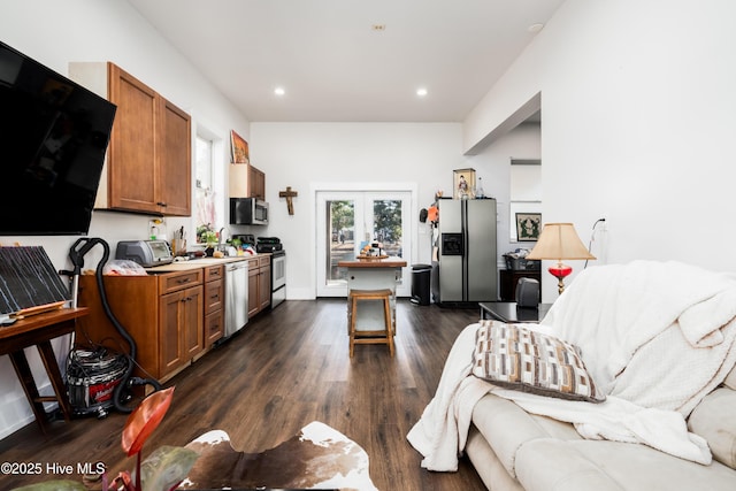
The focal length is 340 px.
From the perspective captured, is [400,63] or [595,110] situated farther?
[400,63]

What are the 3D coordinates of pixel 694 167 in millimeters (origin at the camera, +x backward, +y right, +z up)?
(-1836, 1769, 424)

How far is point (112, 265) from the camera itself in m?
2.59

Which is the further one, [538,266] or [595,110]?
[538,266]

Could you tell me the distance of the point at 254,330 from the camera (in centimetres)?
431

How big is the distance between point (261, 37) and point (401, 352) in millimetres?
3640

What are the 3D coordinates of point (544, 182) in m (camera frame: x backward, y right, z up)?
(-3.47, 1.81, 0.65)

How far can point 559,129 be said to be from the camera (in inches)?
125

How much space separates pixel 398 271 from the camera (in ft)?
12.0

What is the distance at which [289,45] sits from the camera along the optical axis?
377cm

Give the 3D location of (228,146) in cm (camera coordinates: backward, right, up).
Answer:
(-523, -216, 153)

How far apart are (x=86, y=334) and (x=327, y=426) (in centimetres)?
189

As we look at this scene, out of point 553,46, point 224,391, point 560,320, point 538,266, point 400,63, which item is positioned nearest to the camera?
point 560,320

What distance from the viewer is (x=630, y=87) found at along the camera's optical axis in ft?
7.55

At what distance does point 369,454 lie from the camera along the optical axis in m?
1.82

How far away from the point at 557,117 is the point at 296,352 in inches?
135

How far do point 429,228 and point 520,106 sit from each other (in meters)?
2.73

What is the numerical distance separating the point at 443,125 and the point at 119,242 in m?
5.39

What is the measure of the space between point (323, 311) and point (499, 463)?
4175 millimetres

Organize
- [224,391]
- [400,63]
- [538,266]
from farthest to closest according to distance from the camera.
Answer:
[538,266] → [400,63] → [224,391]

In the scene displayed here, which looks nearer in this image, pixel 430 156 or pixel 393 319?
pixel 393 319

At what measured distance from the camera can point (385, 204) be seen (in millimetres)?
6406

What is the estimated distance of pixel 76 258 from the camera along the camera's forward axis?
2.36 m
